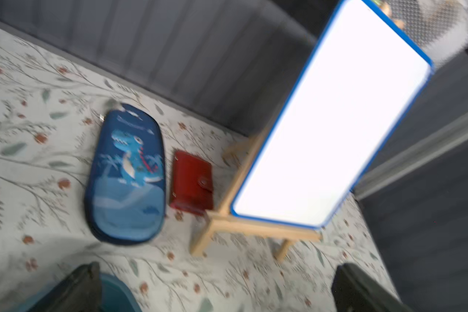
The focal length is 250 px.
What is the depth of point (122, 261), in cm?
31.7
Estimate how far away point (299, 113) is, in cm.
31.0
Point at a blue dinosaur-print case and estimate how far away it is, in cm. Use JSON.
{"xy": [124, 198], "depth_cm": 33.1}
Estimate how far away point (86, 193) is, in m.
0.319
